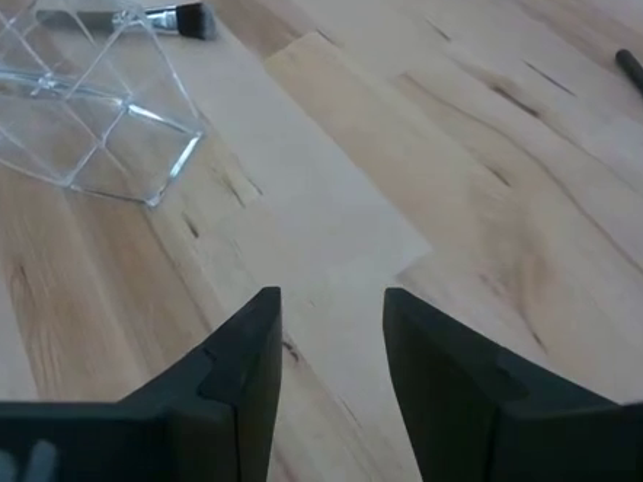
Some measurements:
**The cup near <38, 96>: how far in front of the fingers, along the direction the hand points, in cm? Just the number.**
20.7

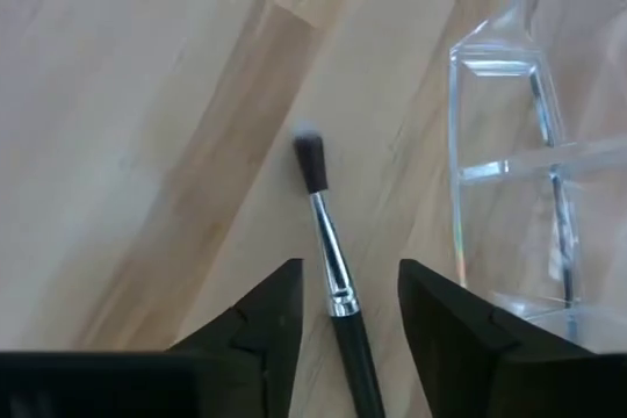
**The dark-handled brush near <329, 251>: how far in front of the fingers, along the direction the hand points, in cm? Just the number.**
3.5

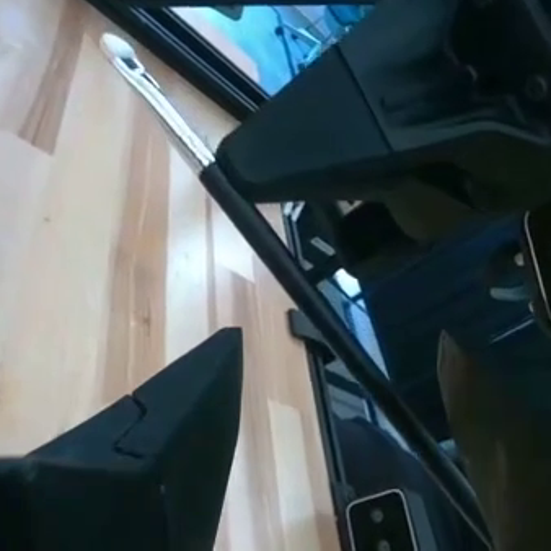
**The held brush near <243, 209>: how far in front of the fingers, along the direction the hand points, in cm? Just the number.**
1.0

